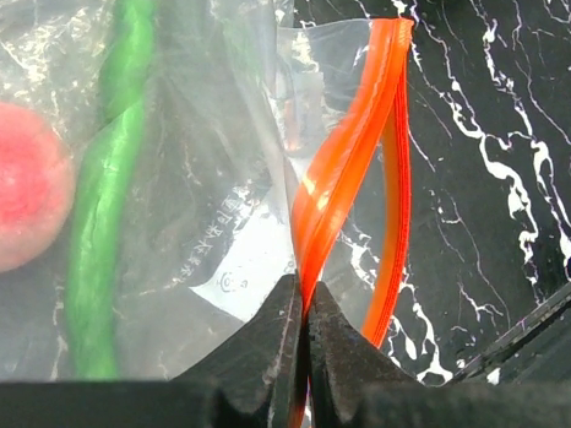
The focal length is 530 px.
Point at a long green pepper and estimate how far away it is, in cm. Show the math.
Pixel: (109, 161)
Edge pixels: (84, 160), (135, 166)
Apparent size = sqrt((135 - 84)**2 + (166 - 160)**2) = 51 px
True size ~ 2.5 cm
Distance = focal length * true size / apparent size = 530 * 2.5 / 51 = 26.0 cm
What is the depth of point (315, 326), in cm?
10.5
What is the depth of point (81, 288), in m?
0.268
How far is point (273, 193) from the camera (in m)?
0.309
